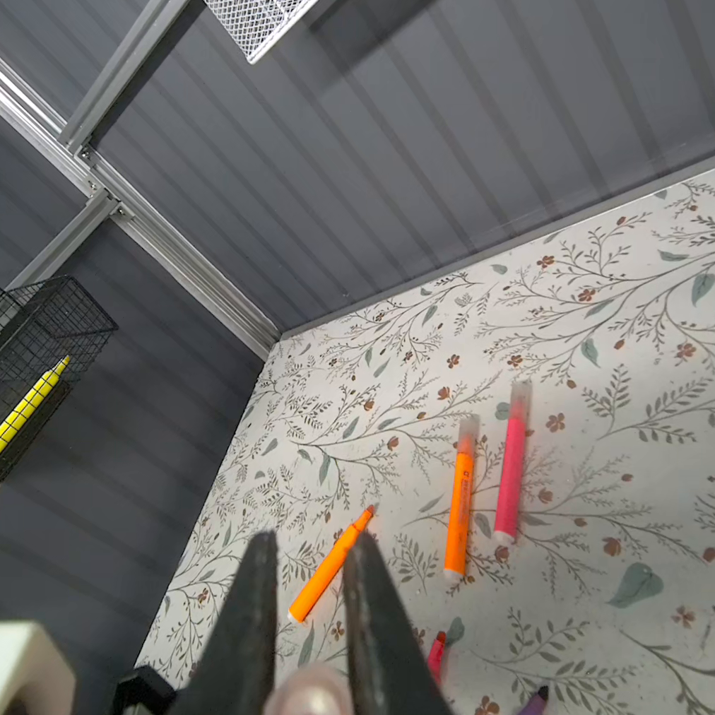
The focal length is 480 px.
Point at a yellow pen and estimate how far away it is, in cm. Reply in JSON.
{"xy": [22, 412], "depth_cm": 48.0}
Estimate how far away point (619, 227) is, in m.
0.49
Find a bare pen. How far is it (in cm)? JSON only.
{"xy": [330, 567], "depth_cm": 45.0}
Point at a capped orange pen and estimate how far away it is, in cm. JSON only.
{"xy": [461, 500], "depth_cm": 39.9}
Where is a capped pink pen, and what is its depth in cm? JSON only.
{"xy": [510, 465], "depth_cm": 38.9}
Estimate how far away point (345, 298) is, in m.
0.82
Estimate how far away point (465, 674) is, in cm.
32.7
